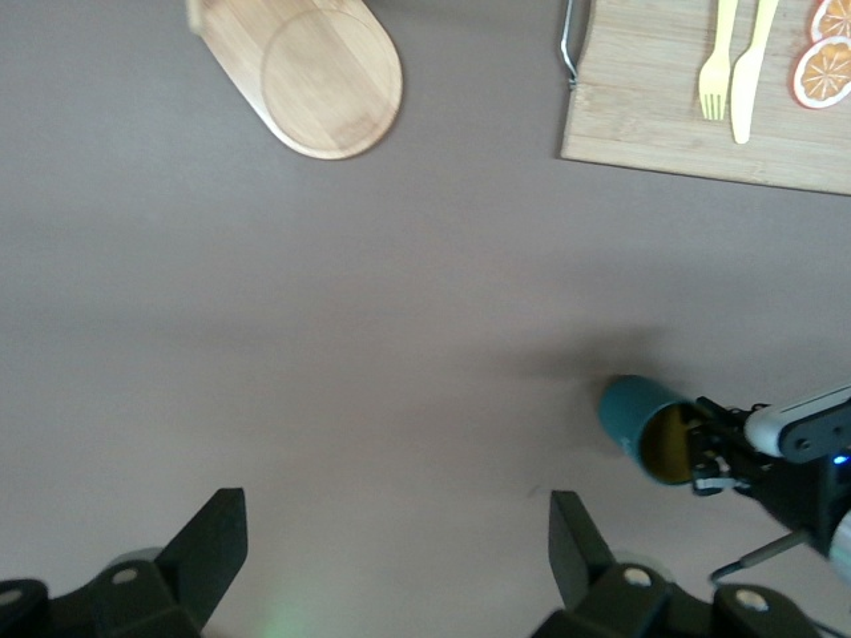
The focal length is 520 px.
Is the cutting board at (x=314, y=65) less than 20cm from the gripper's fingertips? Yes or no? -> no
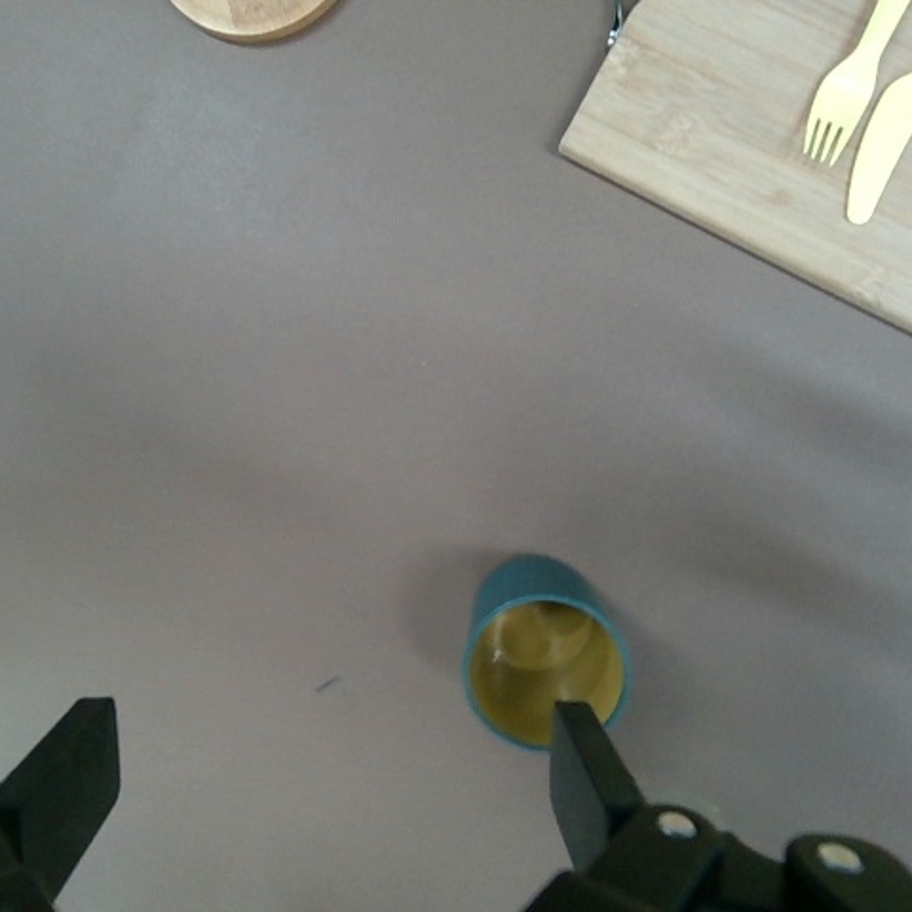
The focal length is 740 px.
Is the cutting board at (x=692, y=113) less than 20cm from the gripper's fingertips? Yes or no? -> no
